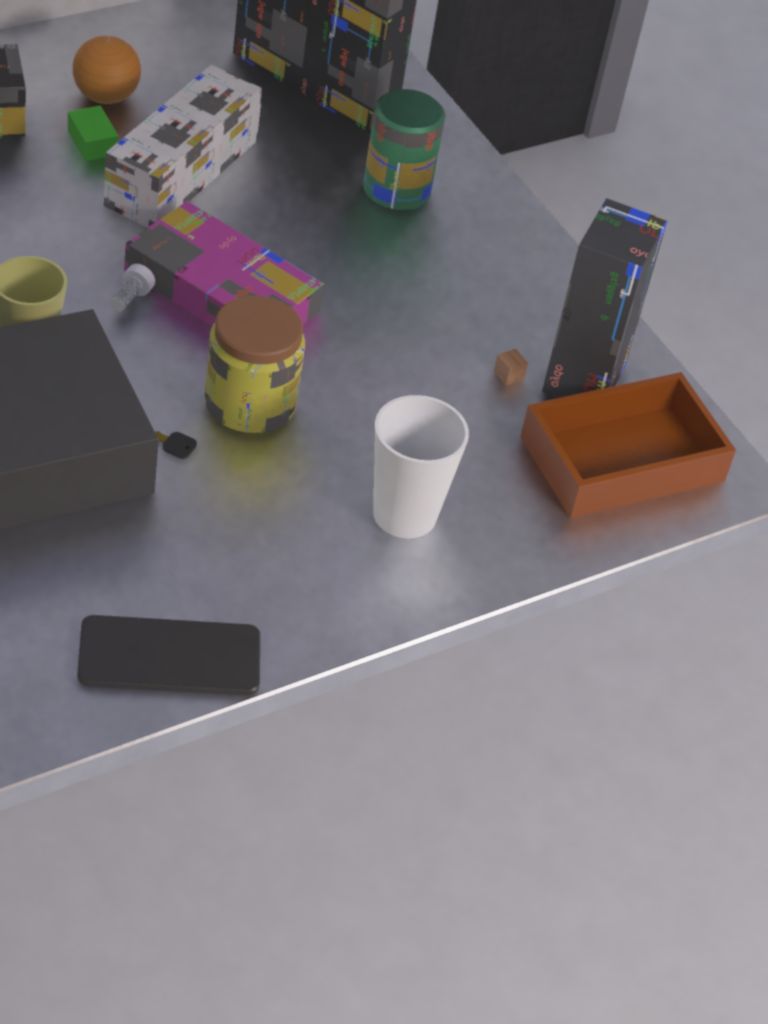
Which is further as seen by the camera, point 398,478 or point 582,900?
point 582,900

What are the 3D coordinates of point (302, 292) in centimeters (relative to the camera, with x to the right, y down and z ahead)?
(-8.1, -21.8, 216.4)

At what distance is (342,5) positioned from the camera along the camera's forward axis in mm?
2333

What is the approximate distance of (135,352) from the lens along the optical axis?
213.1 centimetres

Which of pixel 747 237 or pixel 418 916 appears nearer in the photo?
pixel 418 916

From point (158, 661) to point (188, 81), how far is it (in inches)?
32.85

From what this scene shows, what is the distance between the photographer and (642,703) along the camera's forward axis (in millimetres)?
2803

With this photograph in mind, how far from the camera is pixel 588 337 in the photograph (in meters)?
2.097

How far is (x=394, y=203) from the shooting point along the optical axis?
2318 millimetres

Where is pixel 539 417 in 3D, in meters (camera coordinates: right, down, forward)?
(0.148, -0.090, 2.079)

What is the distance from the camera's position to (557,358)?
2.130 metres

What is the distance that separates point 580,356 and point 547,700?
776 mm

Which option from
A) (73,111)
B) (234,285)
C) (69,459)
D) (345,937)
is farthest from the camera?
(345,937)

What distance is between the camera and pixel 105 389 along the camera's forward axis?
1988 millimetres

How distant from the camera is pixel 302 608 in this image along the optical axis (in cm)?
193.8

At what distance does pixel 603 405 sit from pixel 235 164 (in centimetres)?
51.2

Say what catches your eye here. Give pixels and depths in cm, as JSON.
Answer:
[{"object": "block", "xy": [91, 132], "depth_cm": 231.3}, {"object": "box", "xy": [604, 300], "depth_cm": 205.9}]

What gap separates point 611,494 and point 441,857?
0.712 m
